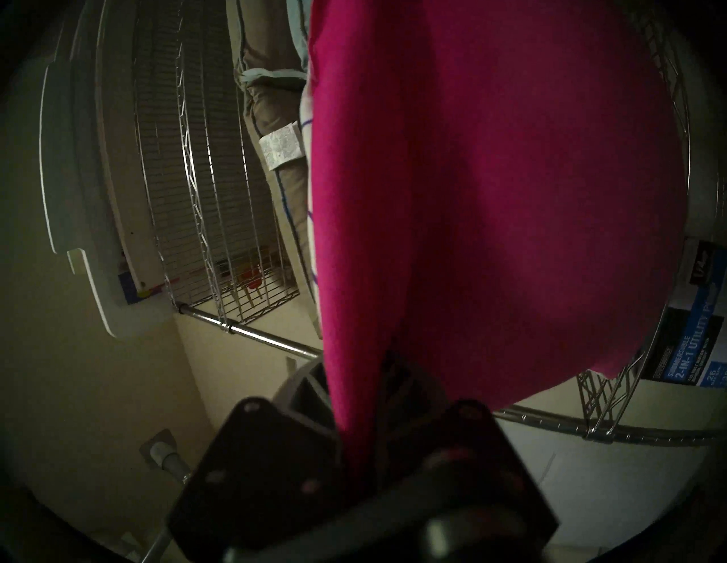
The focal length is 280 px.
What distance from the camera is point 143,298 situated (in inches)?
28.16

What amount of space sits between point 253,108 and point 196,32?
0.500m

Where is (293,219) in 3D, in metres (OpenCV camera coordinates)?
(-0.118, -0.104, 0.473)

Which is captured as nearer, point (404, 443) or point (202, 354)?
point (404, 443)

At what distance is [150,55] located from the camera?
1.774 ft

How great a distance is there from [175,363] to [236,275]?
152.3cm

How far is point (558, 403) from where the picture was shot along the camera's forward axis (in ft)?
2.668

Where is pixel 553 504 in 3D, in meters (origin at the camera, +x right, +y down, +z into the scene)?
(0.830, 0.973, 0.946)

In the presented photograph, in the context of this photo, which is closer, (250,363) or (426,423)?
(426,423)

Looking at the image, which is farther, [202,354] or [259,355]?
[202,354]

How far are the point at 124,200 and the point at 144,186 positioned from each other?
0.211 ft

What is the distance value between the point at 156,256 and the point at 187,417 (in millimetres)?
2014

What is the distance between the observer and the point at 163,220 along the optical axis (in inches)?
26.91

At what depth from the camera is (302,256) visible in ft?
1.645

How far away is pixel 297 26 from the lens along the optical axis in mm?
333

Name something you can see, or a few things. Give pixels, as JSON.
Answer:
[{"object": "pink fabric", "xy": [491, 196]}]

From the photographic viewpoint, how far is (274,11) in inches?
13.87

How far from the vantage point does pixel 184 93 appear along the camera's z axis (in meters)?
0.453
